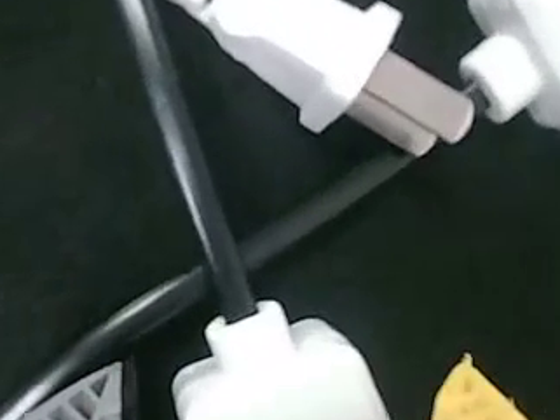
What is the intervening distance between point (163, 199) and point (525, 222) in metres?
0.065

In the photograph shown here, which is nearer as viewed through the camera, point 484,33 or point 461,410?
point 461,410

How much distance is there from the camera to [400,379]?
0.472 feet

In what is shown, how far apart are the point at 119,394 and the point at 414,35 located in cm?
7.7

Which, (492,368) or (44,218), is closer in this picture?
(44,218)

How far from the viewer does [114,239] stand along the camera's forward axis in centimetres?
12.7

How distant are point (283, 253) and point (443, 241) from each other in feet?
0.100

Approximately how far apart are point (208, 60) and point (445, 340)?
6.6cm

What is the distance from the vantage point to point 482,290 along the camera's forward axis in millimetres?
146

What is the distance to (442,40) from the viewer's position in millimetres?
140

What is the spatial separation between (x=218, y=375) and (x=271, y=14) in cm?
5.5

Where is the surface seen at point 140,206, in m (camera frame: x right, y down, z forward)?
(-0.023, -0.001, 0.128)

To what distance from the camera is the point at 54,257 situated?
0.126 meters

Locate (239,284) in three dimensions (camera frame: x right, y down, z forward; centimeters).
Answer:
(-0.6, 1.2, 12.1)

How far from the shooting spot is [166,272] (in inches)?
5.17

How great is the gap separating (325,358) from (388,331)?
0.091 feet

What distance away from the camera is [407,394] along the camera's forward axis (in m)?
0.145

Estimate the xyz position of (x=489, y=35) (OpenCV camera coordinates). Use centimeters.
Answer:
(3.4, -2.9, 13.9)

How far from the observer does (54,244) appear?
12.6 centimetres

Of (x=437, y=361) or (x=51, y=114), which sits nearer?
(x=51, y=114)

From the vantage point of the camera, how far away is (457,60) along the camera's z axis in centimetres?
14.1
